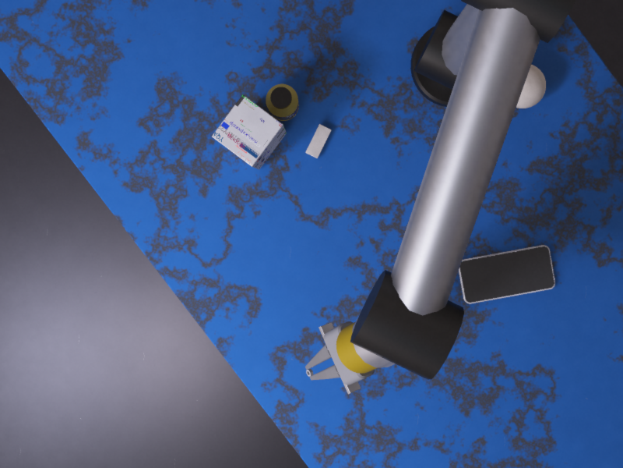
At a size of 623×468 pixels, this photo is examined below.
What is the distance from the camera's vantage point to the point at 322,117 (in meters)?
1.53

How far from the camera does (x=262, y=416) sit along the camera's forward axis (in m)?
2.30

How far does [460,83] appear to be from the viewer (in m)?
1.10

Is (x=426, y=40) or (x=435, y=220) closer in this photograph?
(x=435, y=220)

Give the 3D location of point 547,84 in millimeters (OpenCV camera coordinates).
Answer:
(359, -227, 1533)

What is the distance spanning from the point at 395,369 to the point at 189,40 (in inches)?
23.29

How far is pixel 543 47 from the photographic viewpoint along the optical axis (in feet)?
5.02

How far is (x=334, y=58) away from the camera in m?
1.53

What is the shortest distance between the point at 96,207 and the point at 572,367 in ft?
3.88

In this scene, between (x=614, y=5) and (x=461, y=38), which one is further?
(x=614, y=5)

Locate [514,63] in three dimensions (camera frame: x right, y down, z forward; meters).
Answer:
(0.217, -0.182, 1.077)

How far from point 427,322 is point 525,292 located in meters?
0.43

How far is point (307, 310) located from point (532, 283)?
34.5 cm

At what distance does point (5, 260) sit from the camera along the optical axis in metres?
2.29

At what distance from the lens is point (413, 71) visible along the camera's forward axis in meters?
1.50

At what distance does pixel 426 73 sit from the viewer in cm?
141.5

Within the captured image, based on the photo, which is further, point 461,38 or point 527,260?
point 527,260

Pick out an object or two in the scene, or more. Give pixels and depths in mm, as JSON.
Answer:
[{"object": "phone", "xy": [506, 274], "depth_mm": 1537}, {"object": "block", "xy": [318, 141], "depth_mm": 1523}]
